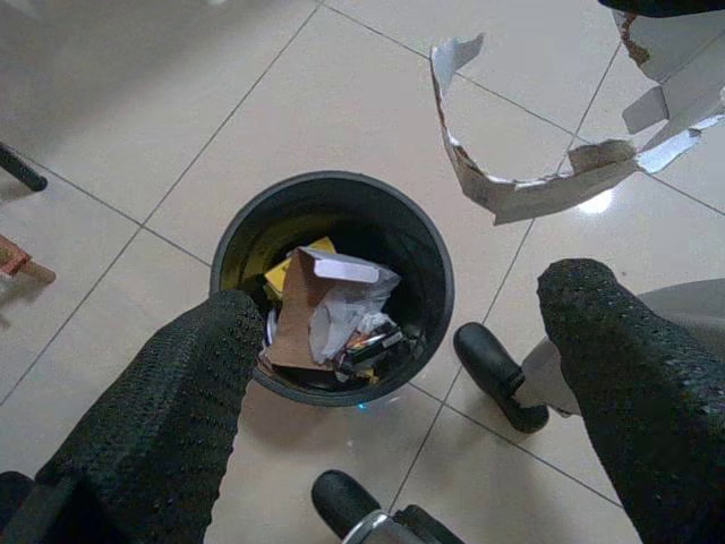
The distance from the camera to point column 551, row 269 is 98 millimeters.
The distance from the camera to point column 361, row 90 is 841 millimeters.
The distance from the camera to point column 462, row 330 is 716 millimeters.
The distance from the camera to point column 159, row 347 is 73 millimeters.
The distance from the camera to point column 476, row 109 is 847 millimeters.
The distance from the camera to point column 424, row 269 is 554 millimeters.
